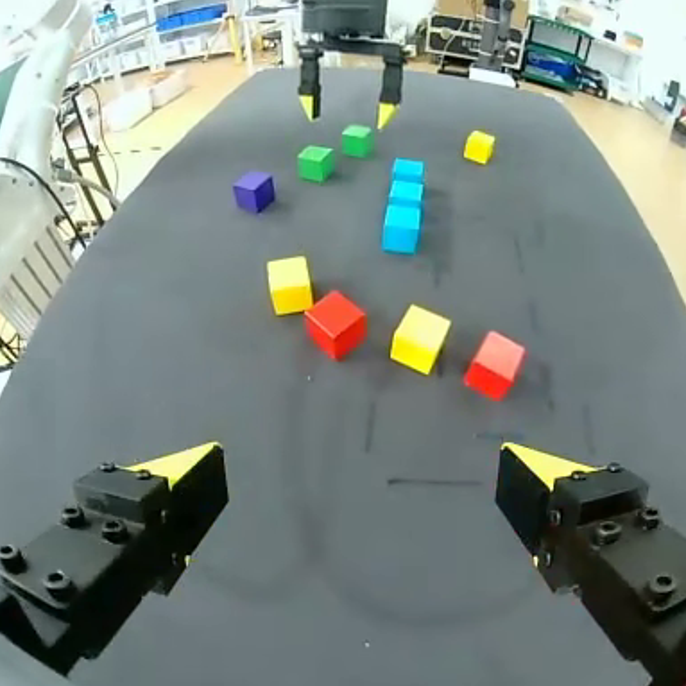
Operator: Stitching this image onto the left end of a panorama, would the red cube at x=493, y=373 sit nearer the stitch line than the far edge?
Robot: yes
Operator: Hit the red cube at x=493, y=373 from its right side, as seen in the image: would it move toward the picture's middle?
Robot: yes
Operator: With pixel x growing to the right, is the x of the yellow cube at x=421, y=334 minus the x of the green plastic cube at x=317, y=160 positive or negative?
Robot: positive
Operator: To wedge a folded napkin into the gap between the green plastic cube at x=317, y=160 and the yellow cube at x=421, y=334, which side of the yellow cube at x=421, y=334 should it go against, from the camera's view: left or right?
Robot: left
